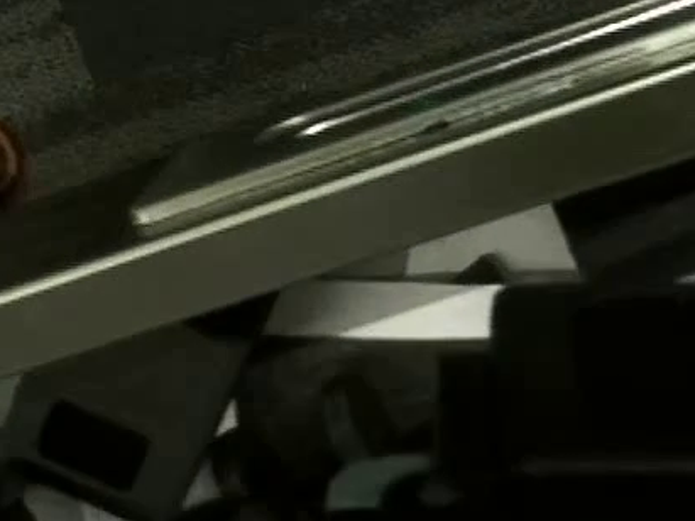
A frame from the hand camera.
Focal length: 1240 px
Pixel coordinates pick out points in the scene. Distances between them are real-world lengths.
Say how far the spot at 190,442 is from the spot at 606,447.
Around 16.8 cm.

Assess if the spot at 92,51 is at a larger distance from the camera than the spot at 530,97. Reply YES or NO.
YES.

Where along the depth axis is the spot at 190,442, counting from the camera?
Around 28.3 cm.

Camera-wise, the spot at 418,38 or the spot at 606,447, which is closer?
The spot at 606,447.

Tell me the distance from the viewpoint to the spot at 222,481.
Around 32.4 cm.

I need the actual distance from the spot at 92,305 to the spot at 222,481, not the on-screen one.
Around 9.6 cm.

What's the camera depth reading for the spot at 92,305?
Around 24.3 cm.

